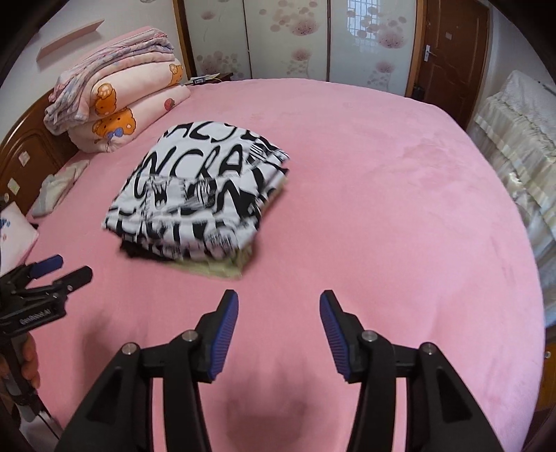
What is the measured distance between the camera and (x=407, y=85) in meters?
1.197

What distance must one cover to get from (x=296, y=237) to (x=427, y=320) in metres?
0.256

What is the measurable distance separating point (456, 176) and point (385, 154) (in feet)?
0.791

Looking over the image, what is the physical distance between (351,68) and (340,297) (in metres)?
1.857

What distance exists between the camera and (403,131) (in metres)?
0.591

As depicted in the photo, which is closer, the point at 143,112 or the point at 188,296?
the point at 188,296

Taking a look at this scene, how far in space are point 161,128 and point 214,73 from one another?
1415mm

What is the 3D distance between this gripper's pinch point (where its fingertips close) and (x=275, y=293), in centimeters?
16.4

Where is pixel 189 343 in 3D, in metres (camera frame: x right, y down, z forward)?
(-0.037, 0.043, 0.075)

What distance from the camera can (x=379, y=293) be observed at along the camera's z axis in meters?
0.281

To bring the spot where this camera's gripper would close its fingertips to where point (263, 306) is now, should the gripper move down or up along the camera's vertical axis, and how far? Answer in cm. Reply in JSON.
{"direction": "down", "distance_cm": 5.5}

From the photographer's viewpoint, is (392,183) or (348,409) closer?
(348,409)

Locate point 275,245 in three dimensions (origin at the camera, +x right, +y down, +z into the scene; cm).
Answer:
(-0.6, 1.0, 33.9)

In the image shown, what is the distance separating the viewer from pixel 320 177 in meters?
0.448

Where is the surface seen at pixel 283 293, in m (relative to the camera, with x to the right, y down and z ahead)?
(0.006, 0.075, 0.288)

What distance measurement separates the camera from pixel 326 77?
4.577 ft

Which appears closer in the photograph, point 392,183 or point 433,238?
point 433,238

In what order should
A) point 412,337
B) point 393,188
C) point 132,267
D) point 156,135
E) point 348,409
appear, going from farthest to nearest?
point 156,135, point 393,188, point 132,267, point 412,337, point 348,409

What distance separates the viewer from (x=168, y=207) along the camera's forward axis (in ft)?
0.950

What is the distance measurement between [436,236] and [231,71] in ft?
6.904

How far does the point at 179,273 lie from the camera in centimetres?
31.9

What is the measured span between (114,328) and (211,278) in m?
0.206

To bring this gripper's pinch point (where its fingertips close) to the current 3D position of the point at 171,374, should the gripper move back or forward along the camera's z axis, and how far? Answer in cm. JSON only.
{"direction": "back", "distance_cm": 7.1}

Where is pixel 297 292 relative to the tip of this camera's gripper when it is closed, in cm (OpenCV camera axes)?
(2.5, 3.8, 15.9)

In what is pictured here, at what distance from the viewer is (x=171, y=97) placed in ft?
2.698

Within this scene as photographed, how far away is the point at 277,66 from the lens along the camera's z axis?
55.11 inches

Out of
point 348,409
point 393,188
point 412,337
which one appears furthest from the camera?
point 393,188
